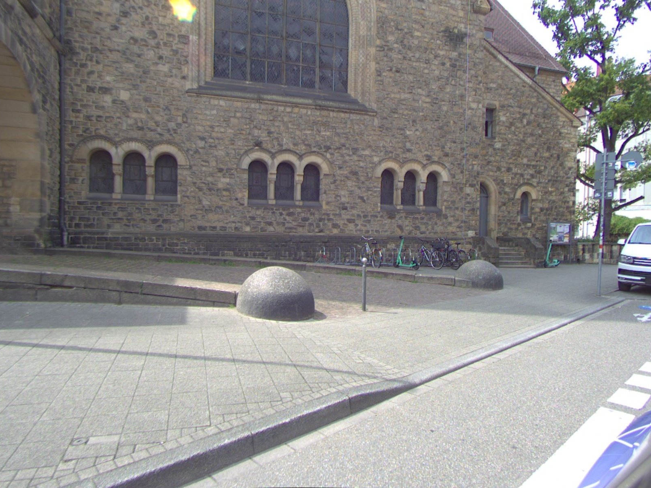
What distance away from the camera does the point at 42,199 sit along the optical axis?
36.2 ft

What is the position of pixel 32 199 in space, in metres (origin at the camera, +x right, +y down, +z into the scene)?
(-8.18, -1.21, 10.83)

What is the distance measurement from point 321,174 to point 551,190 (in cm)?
1198

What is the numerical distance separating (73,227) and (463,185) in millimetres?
14873

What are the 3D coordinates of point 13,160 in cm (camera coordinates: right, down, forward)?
(-860, -223, 1065)

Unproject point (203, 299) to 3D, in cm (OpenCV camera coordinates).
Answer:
(-204, 89, 663)

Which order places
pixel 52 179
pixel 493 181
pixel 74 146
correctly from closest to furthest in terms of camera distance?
pixel 52 179 < pixel 74 146 < pixel 493 181

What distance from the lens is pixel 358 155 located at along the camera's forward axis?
15.8 meters

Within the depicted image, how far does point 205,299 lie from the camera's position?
6.63 meters

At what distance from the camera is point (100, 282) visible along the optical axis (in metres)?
6.50

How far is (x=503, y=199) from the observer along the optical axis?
19.3 meters

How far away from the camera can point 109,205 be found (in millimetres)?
12971

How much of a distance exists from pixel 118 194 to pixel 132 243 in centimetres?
165

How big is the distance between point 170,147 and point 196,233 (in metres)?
2.96

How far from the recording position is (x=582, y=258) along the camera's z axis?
68.7 feet

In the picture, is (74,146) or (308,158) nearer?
(74,146)

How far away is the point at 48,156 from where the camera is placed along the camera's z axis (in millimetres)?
11520

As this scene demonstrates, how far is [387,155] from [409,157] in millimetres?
973

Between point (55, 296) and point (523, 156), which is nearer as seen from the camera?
point (55, 296)

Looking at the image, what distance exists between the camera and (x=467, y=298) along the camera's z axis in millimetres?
9281

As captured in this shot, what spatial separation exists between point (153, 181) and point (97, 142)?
205 cm

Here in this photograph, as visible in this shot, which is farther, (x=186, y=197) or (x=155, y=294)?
(x=186, y=197)

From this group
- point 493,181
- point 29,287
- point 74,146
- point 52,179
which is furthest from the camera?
point 493,181
